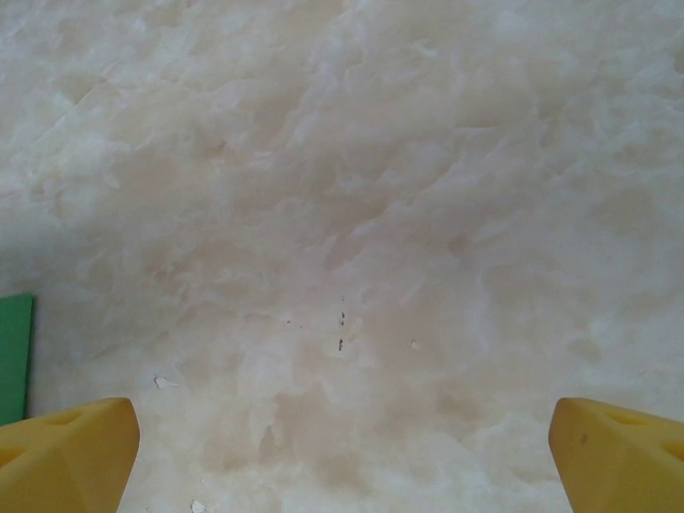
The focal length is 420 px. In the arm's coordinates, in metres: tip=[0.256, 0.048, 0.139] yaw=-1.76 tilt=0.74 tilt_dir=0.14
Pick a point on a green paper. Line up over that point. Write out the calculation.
Green paper: at (17, 307)
Going straight down, the gripper lands at: (414, 389)
Gap right in the picture ≈ -0.264 m
Gap up in the picture ≈ 0.051 m
Picture right, in the arm's axes = (cos(yaw), sin(yaw)) = (cos(-1.76), sin(-1.76)) = (-0.188, -0.982)
Picture up, in the arm's axes = (-sin(yaw), cos(yaw)) = (0.982, -0.188)
Move = gap right × picture right + gap up × picture up = -0.264 × (-0.188, -0.982) + 0.051 × (0.982, -0.188) = (0.100, 0.250) m
Target = tip + move = (0.256, 0.048) + (0.100, 0.250) = (0.356, 0.298) m
Distance to move = √(0.100² + 0.250²) = 0.269 m
Already lined up (within 0.02 m)? 0.269 ≥ 0.02, so no
